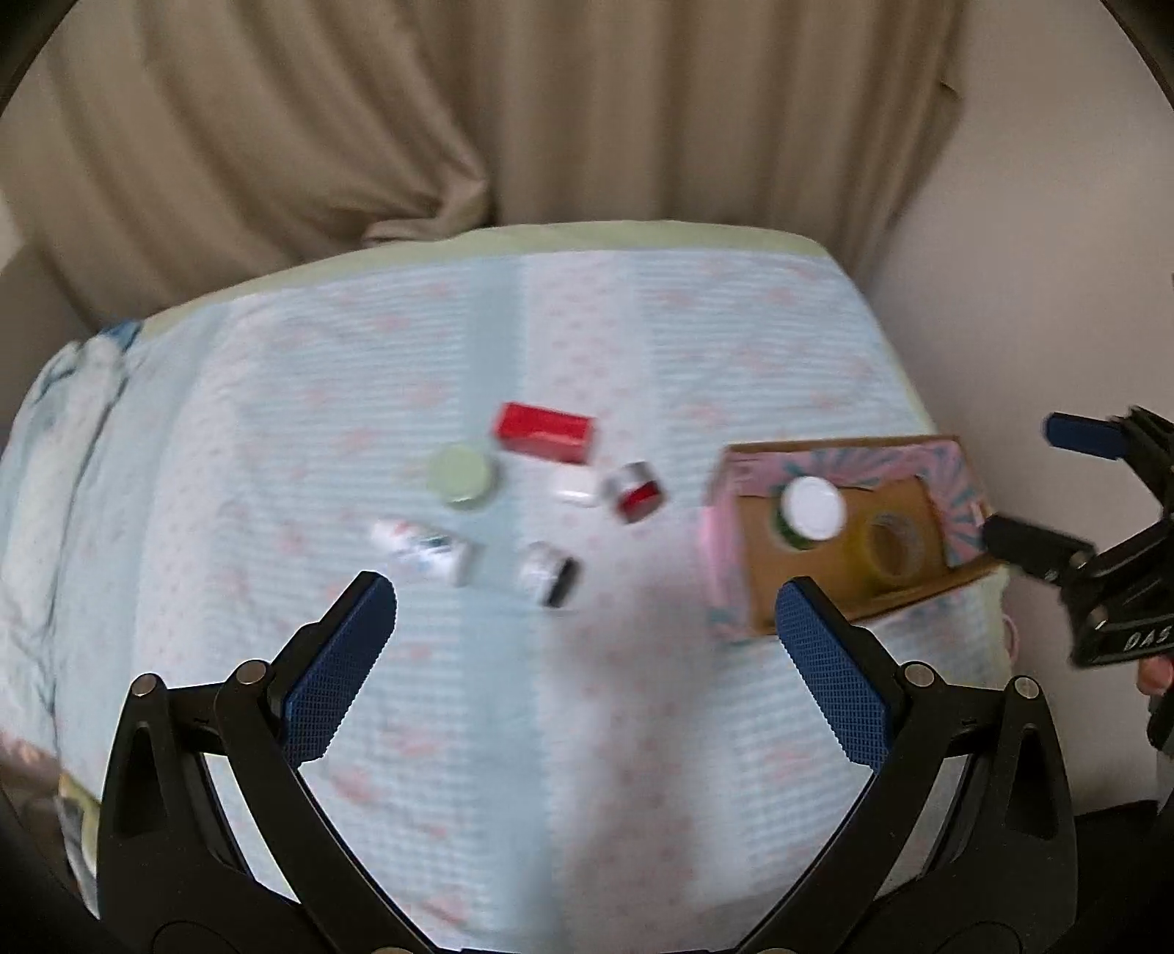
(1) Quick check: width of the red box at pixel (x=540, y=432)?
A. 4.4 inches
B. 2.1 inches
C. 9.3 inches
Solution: B.
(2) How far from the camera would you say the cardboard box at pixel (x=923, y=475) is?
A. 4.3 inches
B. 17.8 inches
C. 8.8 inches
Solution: B.
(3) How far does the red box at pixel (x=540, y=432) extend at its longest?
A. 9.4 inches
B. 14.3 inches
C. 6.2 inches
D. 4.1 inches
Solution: D.
